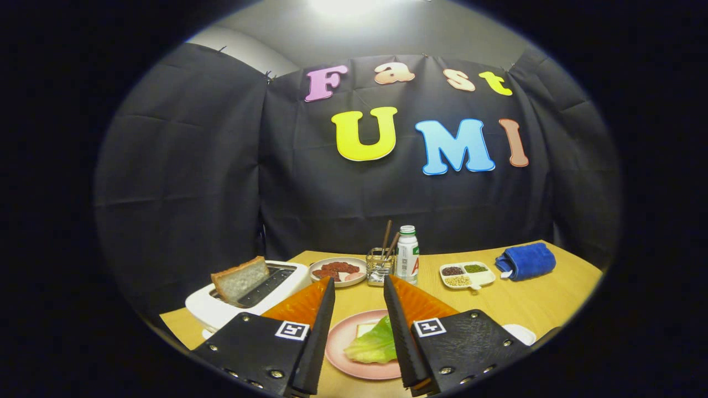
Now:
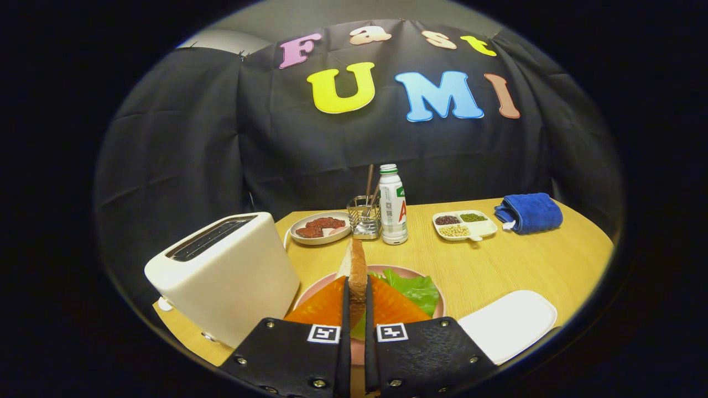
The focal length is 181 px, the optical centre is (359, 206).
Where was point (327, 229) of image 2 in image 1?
[342, 273]
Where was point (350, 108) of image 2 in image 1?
[371, 157]
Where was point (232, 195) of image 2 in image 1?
[248, 226]
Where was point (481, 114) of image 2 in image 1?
[492, 166]
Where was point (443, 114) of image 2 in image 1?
[457, 167]
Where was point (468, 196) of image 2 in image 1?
[473, 247]
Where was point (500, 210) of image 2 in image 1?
[500, 260]
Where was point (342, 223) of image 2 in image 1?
[356, 269]
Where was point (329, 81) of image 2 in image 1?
[353, 125]
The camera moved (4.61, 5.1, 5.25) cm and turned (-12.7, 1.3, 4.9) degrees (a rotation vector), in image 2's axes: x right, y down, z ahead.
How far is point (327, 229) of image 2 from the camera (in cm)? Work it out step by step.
In image 1: (342, 273)
Lens distortion: too large to triangulate
Depth: about 52.3 cm
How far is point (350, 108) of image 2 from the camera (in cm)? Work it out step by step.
In image 1: (371, 157)
Lens distortion: too large to triangulate
Depth: about 64.3 cm
